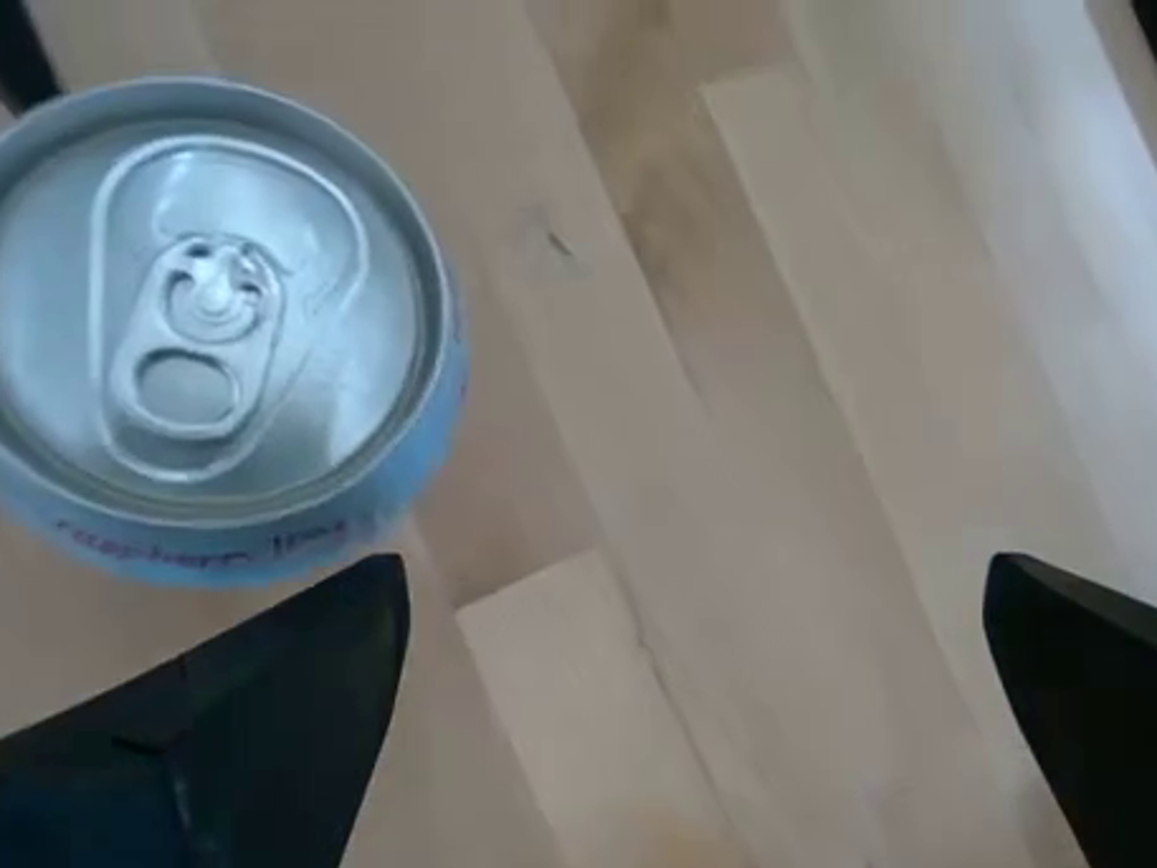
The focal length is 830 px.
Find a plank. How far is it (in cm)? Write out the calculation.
Position in the image: (624, 795)
Opposite edges: (531, 787), (676, 720)
Size in the image = √((676 - 531)² + (787 - 720)²) = 160 px
Real size ≈ 4.5 cm
Depth = focal length × real size / size in the image = 830 × 4.5 / 160 = 23.3 cm
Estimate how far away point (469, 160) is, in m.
0.245
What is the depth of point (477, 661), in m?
0.223
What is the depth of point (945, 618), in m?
0.280
